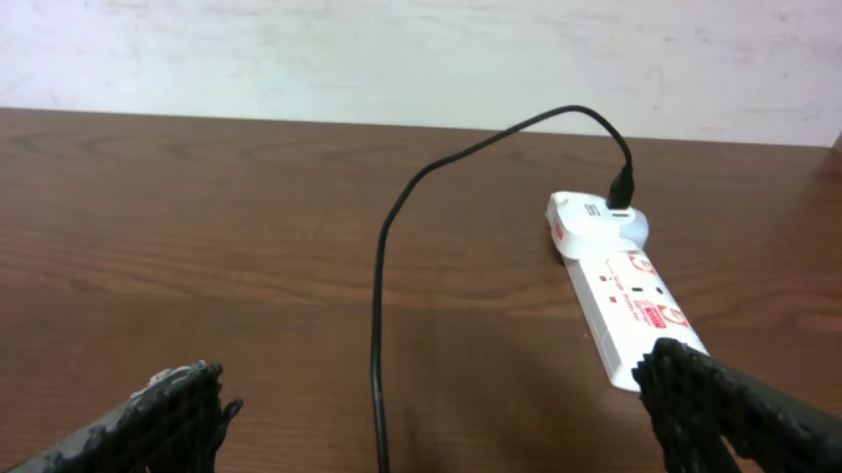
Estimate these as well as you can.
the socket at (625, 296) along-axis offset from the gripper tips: 0.177 meters
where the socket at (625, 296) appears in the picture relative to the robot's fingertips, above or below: above
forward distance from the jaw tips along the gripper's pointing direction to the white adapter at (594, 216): 0.240 meters
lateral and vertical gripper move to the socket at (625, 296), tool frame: right: 0.142 meters, down: 0.089 meters
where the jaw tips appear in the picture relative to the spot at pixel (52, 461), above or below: above
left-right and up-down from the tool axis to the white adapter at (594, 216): right: 0.137 meters, down: 0.054 meters
